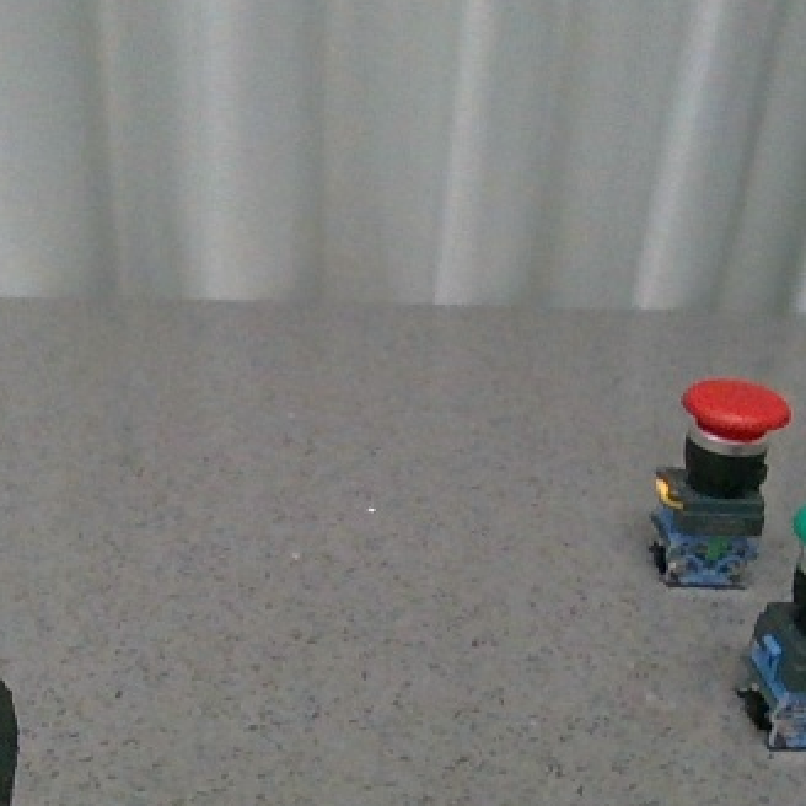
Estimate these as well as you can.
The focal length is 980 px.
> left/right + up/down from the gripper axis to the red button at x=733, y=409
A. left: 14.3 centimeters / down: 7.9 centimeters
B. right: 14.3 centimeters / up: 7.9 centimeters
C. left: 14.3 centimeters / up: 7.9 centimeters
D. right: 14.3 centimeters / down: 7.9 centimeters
D.
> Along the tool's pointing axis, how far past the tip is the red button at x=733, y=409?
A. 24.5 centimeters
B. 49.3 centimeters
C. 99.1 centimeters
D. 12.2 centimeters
A.
